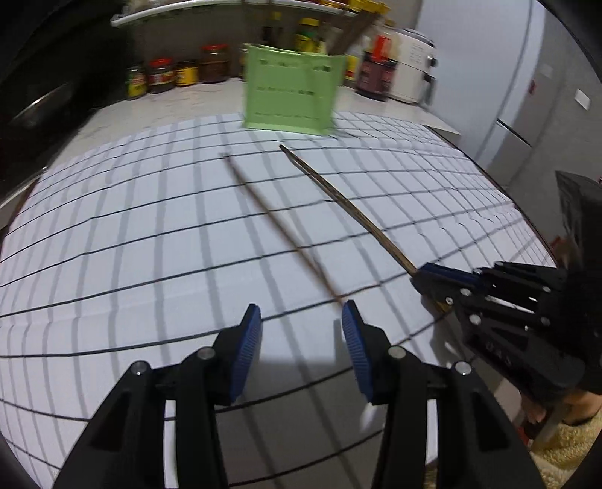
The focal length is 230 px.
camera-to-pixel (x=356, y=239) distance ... 20 centimeters.
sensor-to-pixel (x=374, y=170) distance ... 28 centimeters.
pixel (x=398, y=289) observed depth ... 17 centimeters.
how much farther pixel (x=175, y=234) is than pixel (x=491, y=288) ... 4 centimeters.
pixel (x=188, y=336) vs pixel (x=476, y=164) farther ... Pixel (x=476, y=164).
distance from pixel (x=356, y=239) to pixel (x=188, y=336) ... 15 centimeters.
